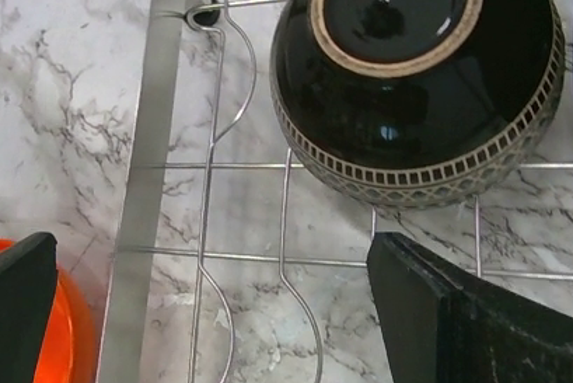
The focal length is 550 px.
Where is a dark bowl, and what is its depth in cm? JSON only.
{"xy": [418, 62], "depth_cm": 16.6}
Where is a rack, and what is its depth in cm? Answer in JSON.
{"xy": [233, 237], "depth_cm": 29.1}
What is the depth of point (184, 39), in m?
0.34
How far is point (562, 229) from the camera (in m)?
0.24
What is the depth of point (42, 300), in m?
0.14
